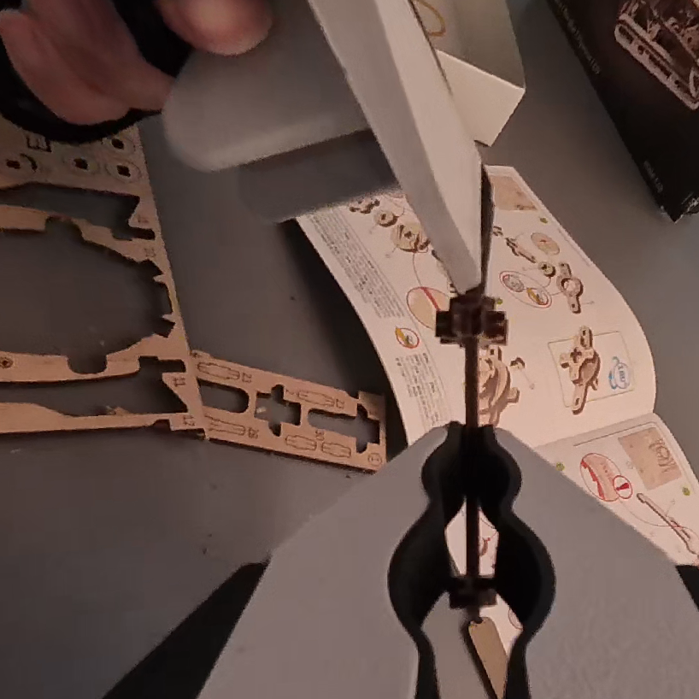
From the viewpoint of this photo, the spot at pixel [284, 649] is 7.9 cm away.
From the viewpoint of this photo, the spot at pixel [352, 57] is 14.4 cm away.
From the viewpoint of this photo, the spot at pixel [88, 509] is 19.2 cm away.
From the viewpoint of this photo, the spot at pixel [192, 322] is 24.0 cm away.
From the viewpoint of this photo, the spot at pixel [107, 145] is 26.8 cm away.
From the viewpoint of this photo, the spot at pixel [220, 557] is 19.5 cm away.
